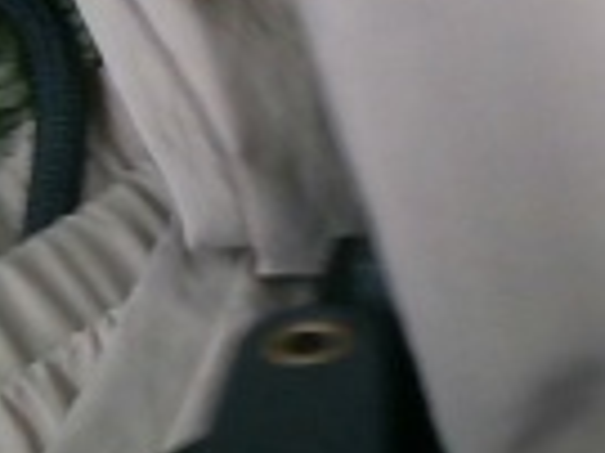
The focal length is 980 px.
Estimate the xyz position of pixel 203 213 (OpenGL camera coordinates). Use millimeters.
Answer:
(-10, 2, -105)

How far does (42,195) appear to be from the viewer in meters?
0.122

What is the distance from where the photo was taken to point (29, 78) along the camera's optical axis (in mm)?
140

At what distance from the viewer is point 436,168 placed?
0.262ft

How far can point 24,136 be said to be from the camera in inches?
5.52

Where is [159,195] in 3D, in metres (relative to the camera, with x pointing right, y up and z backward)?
(-0.015, 0.004, -0.113)

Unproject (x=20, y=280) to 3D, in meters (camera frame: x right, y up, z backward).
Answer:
(-0.028, -0.005, -0.111)

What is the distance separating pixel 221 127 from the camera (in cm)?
10.0

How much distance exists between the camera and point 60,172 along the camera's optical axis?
0.126m

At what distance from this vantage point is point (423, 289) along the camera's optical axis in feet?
0.264

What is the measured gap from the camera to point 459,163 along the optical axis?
0.260 feet

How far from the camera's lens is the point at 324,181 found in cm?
10.5
